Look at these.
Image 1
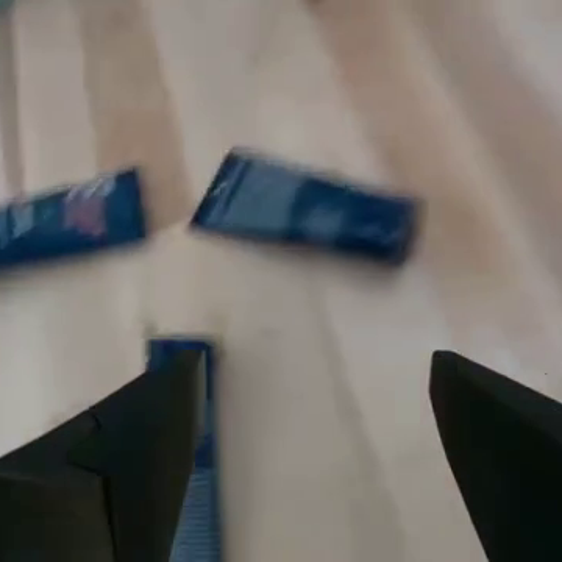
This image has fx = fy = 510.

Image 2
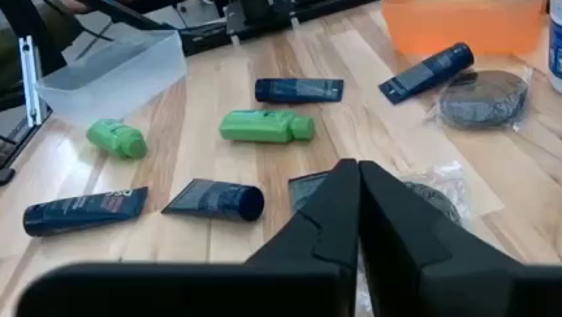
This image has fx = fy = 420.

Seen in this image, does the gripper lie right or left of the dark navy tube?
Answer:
Right.
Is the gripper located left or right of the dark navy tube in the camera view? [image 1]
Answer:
Right.
